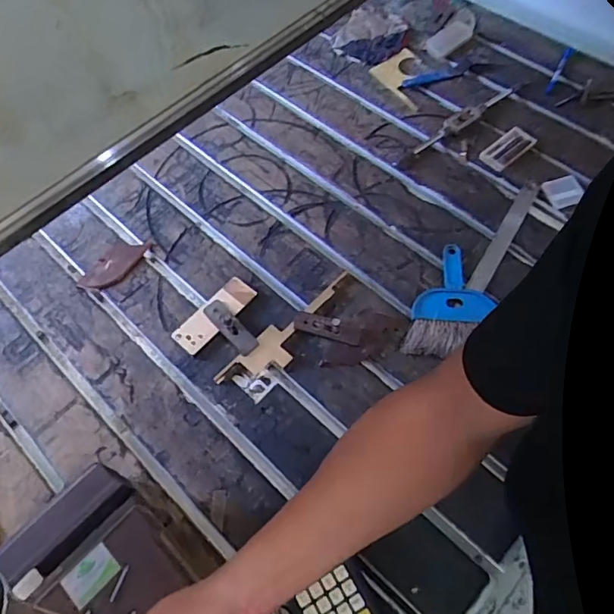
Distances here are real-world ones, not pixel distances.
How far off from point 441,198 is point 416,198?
1.67 inches

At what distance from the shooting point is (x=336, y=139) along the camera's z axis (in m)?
0.894

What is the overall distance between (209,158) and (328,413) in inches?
20.01

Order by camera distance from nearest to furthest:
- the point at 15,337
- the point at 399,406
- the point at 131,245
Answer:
1. the point at 399,406
2. the point at 15,337
3. the point at 131,245

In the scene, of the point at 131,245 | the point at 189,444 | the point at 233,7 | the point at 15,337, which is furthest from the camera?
the point at 131,245

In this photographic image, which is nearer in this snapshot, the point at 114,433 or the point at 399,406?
the point at 399,406

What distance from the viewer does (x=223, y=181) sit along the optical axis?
859mm

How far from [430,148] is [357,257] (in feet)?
0.848

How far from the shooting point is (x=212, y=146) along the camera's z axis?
0.898m

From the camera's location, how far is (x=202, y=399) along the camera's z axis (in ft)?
2.239

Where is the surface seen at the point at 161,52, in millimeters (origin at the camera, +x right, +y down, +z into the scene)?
(-127, -223, 435)

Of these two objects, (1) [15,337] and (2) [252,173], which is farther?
(2) [252,173]

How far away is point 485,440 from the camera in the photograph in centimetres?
38.1

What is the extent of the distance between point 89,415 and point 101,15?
1.610 ft

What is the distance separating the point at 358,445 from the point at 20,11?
0.398m

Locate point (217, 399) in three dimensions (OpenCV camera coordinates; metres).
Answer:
(-0.123, 0.127, 0.681)

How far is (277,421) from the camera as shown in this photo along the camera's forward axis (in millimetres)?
652

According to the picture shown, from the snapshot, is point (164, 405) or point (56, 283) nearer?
point (164, 405)

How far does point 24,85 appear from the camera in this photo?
36.6 cm

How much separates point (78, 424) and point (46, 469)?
0.214 ft

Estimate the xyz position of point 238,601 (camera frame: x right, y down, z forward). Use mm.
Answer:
(-50, 216, 364)

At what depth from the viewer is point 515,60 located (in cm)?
98.9

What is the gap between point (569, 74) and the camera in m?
0.940
